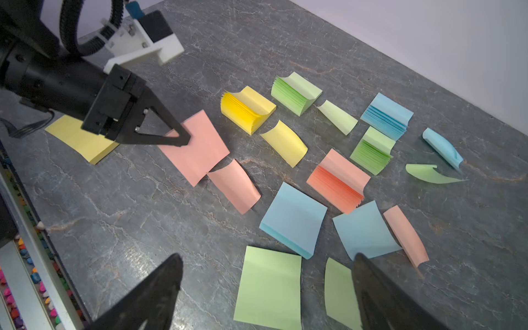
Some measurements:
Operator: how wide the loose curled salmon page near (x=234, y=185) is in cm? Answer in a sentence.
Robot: The loose curled salmon page near (x=234, y=185) has a width of 4.7 cm.
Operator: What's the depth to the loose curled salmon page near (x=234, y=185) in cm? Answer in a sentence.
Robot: The estimated depth of the loose curled salmon page near (x=234, y=185) from the camera is 30.1 cm.
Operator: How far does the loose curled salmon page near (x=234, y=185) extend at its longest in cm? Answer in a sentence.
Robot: The real-world length of the loose curled salmon page near (x=234, y=185) comes to approximately 7.9 cm.
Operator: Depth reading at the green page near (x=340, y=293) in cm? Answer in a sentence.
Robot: Relative to the camera, the green page near (x=340, y=293) sits at a depth of 24.5 cm.
